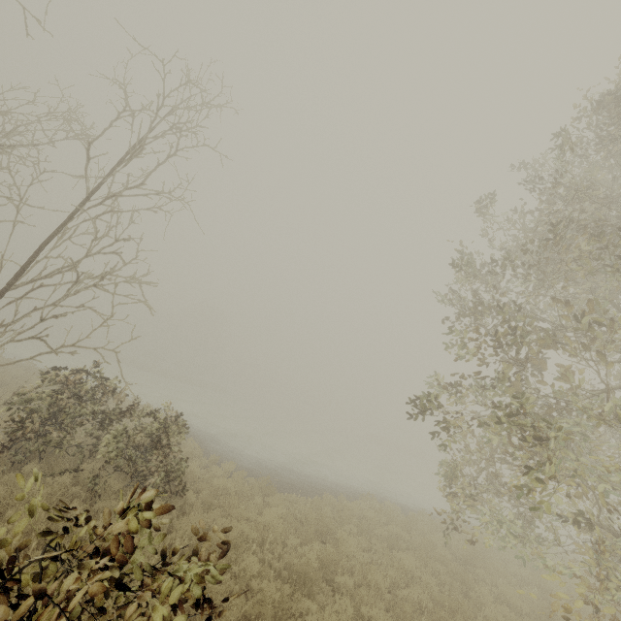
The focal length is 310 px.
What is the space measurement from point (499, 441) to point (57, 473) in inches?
443

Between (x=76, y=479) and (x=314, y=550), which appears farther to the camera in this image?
(x=76, y=479)

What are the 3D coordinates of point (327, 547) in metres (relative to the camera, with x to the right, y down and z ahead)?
(0.43, 5.97, 7.81)

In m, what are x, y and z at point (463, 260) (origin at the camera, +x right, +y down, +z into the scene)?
(3.78, -1.24, 7.68)

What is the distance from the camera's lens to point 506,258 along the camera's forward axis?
23.6 ft

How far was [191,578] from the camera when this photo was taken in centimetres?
197

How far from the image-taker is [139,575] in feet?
6.67

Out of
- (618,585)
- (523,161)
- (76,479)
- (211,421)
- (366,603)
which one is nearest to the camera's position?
(618,585)

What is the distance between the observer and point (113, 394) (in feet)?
28.7

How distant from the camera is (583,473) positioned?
5176mm

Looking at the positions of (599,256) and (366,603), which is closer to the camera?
(599,256)

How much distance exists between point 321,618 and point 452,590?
5.25m

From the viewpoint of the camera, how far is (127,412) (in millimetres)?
7980

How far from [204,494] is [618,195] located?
44.0 ft

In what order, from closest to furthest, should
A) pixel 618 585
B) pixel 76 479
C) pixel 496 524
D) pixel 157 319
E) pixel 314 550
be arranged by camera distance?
pixel 618 585
pixel 314 550
pixel 496 524
pixel 76 479
pixel 157 319

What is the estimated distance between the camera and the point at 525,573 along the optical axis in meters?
10.4

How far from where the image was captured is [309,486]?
14695mm

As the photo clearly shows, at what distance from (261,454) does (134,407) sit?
11.7m

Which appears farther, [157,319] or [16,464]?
[157,319]

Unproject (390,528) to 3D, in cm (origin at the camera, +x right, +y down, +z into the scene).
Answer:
(274, 744, 1061)

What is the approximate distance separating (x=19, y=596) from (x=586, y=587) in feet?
25.8

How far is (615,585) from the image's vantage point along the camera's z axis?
196 inches

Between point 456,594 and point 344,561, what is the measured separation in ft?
10.1
